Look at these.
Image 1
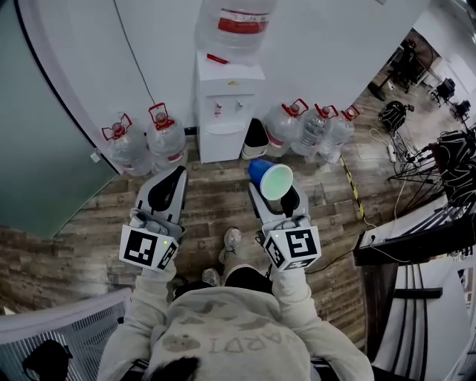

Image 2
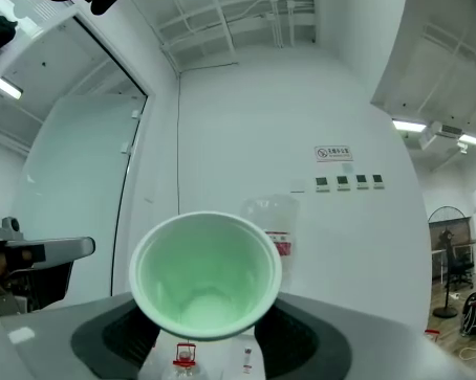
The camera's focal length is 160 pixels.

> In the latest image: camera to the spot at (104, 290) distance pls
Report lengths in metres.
0.600
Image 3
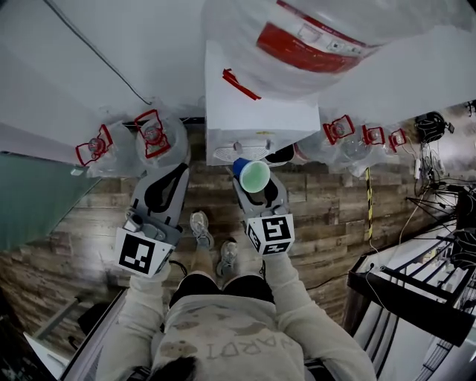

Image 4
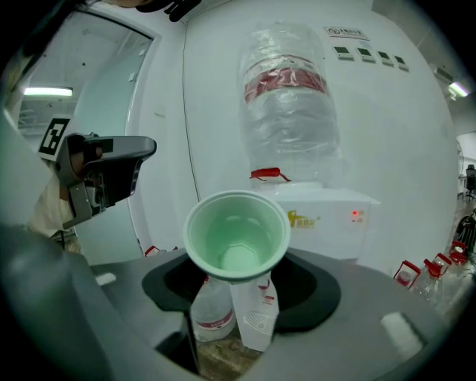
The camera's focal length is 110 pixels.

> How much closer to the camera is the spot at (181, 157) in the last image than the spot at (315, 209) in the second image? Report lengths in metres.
0.272
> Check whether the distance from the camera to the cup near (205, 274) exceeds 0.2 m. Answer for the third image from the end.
no
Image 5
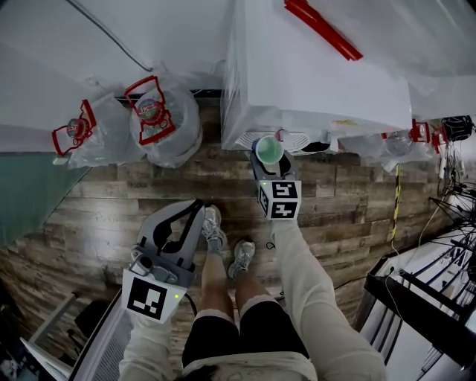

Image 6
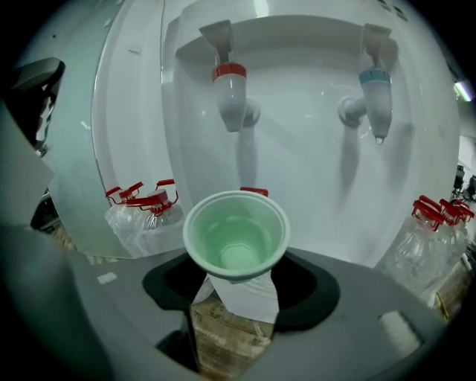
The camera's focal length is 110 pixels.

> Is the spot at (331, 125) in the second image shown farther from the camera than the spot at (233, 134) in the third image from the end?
yes
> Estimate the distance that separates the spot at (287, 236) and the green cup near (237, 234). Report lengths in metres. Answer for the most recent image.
0.047
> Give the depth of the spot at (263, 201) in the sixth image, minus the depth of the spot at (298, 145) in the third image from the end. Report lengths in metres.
-0.105
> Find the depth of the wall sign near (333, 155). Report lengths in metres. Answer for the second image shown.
1.063
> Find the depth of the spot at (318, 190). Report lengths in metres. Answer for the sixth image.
0.110
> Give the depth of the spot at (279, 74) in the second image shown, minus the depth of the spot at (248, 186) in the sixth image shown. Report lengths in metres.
1.334
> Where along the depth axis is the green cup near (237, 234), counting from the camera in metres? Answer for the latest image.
0.100
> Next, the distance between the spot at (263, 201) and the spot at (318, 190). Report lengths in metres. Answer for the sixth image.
0.074
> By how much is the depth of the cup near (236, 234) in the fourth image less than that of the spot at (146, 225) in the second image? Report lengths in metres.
0.868
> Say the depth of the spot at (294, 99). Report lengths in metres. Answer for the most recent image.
0.087
